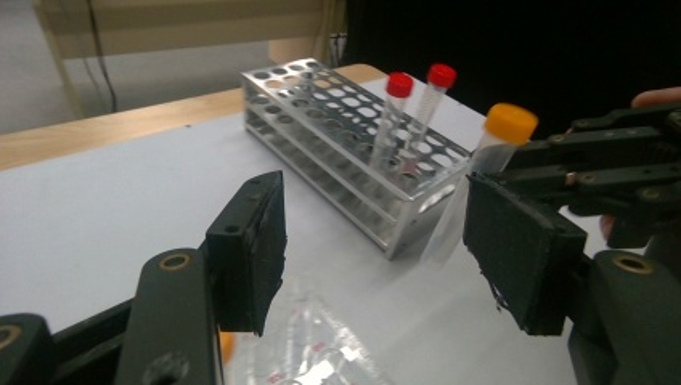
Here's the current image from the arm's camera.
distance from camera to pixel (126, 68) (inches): 79.9
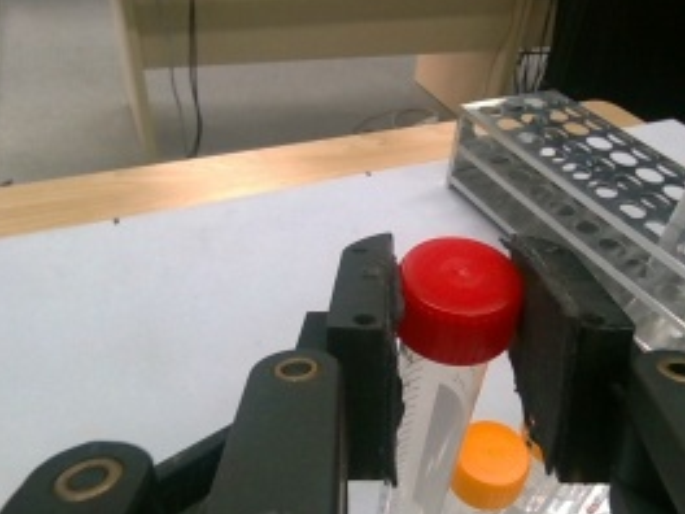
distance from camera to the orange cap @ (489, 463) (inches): 5.5
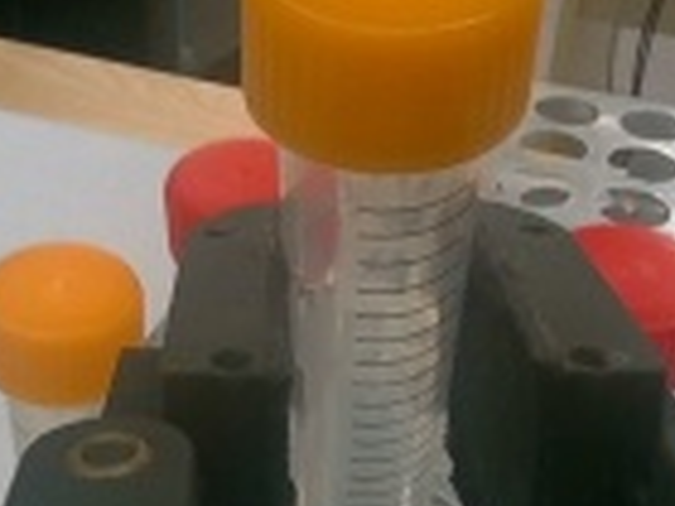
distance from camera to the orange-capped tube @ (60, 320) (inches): 4.9
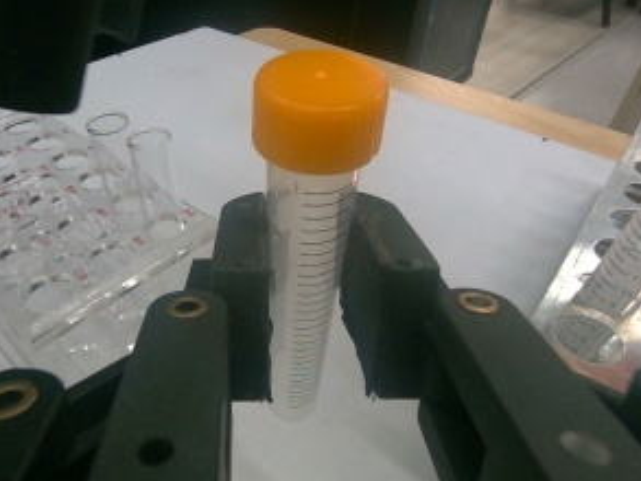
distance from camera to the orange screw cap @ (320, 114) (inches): 2.4
